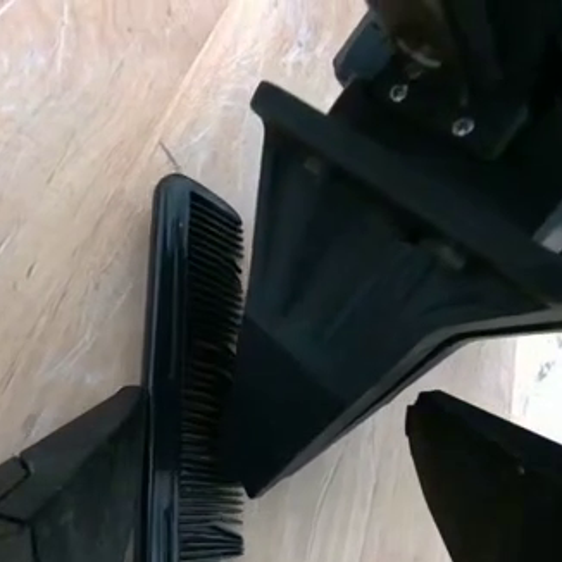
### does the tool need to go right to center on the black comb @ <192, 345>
No.

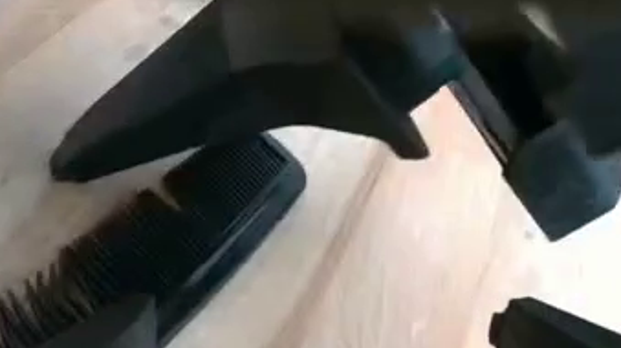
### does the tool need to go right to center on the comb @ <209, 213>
No.

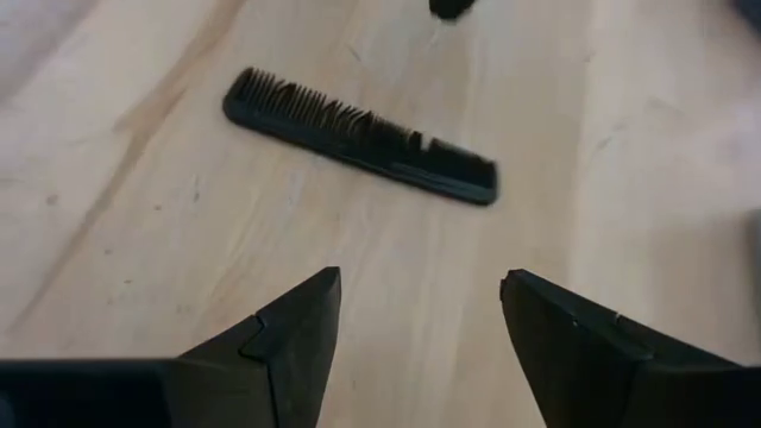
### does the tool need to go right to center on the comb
No.

